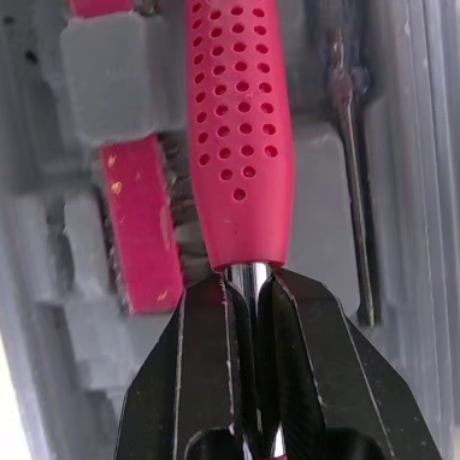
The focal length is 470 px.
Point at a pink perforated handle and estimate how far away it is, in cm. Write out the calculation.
Location: (240, 104)
Edges: (188, 120), (290, 117)
Apparent size = √((290 − 188)² + (120 − 117)²) = 102 px
True size ≈ 2.2 cm
Distance = focal length × true size / apparent size = 470 × 2.2 / 102 = 10.1 cm
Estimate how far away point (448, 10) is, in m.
0.108
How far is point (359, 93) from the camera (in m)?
0.117
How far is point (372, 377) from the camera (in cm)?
6.4
